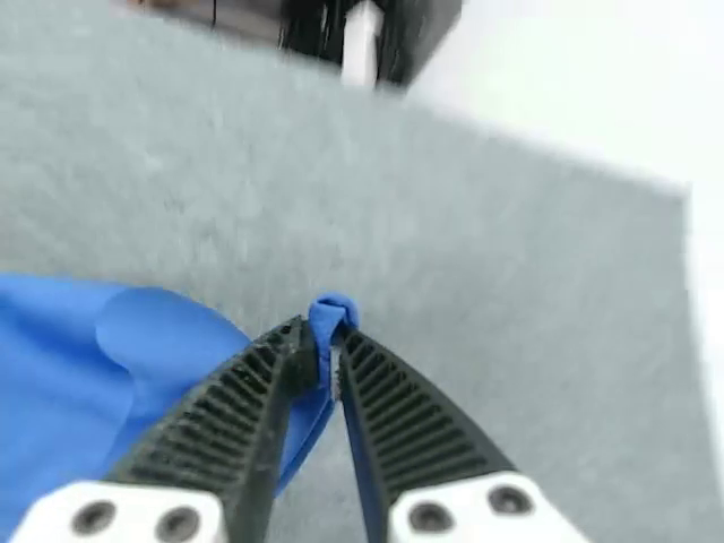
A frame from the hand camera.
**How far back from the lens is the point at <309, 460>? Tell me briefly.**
Looks like 29.3cm.

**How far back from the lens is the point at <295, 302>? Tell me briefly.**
Looks like 32.2cm.

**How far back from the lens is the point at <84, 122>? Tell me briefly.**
Looks like 31.1cm.

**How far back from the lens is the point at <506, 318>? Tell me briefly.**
Looks like 37.7cm.

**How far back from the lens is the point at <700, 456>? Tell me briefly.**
Looks like 39.8cm.

